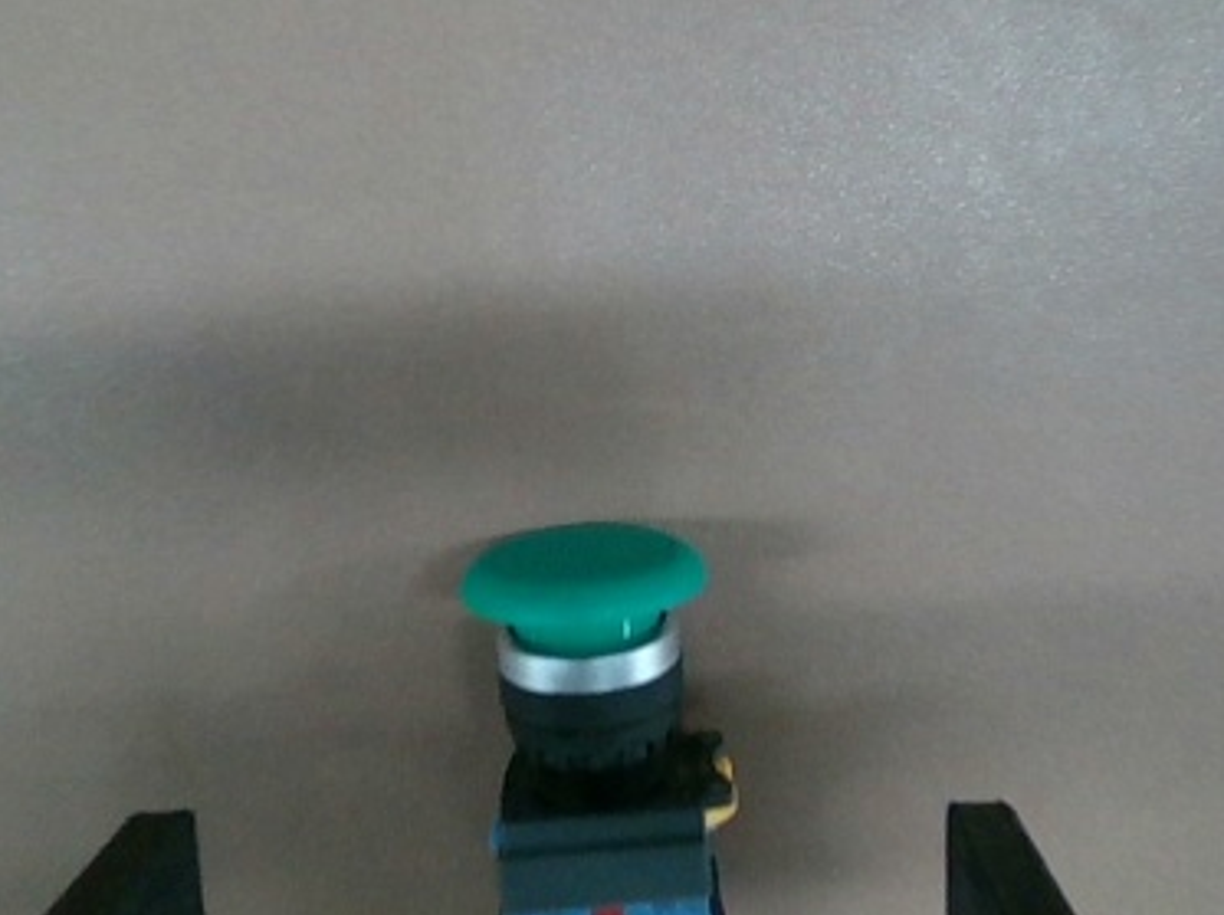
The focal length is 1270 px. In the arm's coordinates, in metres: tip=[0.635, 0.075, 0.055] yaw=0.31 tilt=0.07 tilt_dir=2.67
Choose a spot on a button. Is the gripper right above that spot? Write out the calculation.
Button: pixel (592, 795)
Where the gripper would land: (597, 736)
Offset right in the picture ≈ -0.001 m
Offset up in the picture ≈ -0.010 m
Picture right, in the arm's axes = (cos(yaw), sin(yaw)) = (cos(0.31), sin(0.31)) = (0.952, 0.305)
Picture up, in the arm's axes = (-sin(yaw), cos(yaw)) = (-0.305, 0.952)
Move = offset right × picture right + offset up × picture up = -0.001 × (0.952, 0.305) + (-0.010) × (-0.305, 0.952) = (0.002, -0.010) m
Target = tip + move = (0.635, 0.075) + (0.002, -0.010) = (0.637, 0.065) m
Length of the move = √(0.002² + (-0.010)²) = 0.010 m
Lined up (within 0.02 m)? 0.010 < 0.02, so yes
